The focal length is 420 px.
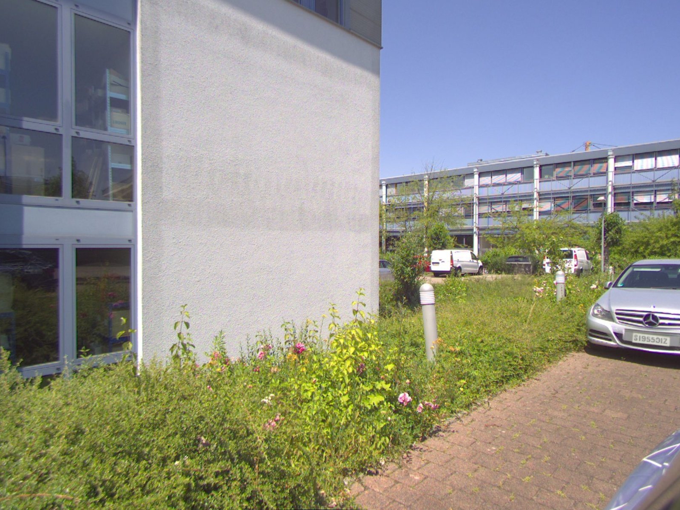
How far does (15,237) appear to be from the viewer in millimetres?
5285

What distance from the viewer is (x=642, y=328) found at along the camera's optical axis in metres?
6.06

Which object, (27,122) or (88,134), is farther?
(88,134)

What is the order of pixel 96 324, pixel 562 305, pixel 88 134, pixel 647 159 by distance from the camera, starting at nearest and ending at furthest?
pixel 88 134 → pixel 96 324 → pixel 562 305 → pixel 647 159

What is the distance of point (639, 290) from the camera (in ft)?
22.0

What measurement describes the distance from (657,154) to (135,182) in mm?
41908

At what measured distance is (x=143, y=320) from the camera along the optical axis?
6.38 metres

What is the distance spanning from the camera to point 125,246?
20.8 ft

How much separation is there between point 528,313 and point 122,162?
6947 mm

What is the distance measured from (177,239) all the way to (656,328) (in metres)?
7.24

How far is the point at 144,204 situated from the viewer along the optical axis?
636 centimetres

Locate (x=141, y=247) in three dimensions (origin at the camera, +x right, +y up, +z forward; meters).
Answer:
(-3.08, 0.11, 6.37)

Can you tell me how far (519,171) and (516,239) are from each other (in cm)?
962

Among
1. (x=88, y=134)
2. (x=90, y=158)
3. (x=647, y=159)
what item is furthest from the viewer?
(x=647, y=159)

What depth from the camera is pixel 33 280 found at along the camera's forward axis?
5.47 meters

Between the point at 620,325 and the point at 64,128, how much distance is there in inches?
327

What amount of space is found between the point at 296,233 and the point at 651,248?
27.4m

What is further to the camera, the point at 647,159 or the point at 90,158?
the point at 647,159

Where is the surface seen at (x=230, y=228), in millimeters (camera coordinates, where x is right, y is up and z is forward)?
(-1956, 450, 7400)

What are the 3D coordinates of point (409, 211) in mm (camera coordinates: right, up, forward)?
(7126, 4254, 43695)

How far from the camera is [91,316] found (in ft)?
27.0

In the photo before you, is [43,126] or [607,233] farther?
[607,233]

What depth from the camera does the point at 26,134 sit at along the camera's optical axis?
6057 millimetres
